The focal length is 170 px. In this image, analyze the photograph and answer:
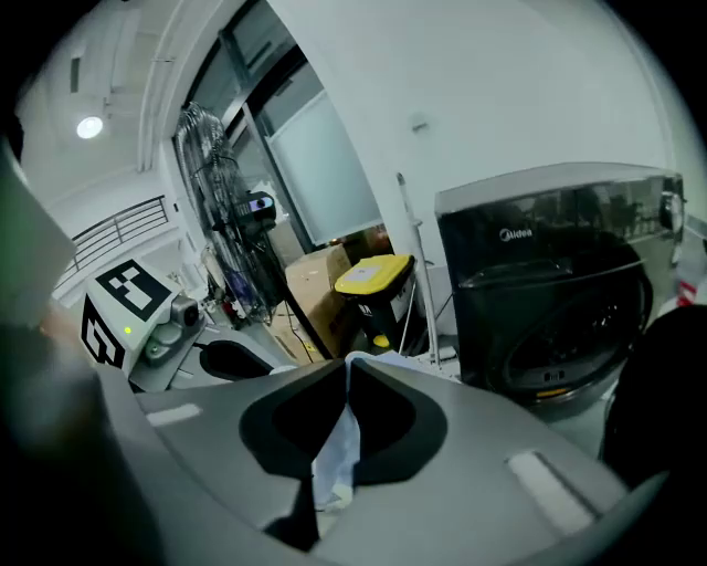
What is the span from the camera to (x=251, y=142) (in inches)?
55.05

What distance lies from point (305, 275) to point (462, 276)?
1.160 meters

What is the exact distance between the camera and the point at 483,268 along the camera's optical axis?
21.4 cm

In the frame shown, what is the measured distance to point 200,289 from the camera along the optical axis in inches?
110.60

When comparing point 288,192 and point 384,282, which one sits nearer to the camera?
point 384,282

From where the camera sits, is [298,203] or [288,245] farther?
[288,245]

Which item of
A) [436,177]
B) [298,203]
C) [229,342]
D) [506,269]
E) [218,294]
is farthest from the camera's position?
[218,294]

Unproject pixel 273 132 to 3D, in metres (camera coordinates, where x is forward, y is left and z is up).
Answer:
(1.291, 0.792, 1.501)

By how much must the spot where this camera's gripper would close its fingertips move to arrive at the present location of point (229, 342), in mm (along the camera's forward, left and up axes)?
(35, 116, -11)

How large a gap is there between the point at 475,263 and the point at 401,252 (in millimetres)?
830

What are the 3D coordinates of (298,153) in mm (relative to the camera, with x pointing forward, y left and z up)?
(1291, 479, 1156)

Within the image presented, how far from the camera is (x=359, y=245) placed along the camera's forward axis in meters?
1.770

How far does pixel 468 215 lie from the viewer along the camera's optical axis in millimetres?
193

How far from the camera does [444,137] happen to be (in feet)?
2.020

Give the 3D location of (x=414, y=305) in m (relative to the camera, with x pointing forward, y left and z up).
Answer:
(1.043, -0.415, -0.174)

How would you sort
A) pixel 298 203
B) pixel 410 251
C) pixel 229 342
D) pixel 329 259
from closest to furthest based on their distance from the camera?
pixel 229 342 < pixel 410 251 < pixel 329 259 < pixel 298 203

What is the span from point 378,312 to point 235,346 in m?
0.808

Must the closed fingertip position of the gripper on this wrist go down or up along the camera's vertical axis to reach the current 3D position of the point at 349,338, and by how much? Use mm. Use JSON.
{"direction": "down", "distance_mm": 400}

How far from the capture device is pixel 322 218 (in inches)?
61.20

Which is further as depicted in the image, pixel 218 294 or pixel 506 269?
pixel 218 294

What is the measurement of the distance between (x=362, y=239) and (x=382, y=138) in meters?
1.053

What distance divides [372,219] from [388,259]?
20.79 inches

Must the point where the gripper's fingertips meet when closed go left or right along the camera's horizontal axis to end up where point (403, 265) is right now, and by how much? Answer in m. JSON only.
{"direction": "right", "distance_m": 0.295}

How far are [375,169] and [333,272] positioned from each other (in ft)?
2.345

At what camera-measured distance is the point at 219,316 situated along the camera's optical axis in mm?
2461

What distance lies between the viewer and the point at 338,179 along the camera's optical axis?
1.283m

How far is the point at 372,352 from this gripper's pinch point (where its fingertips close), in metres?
1.056
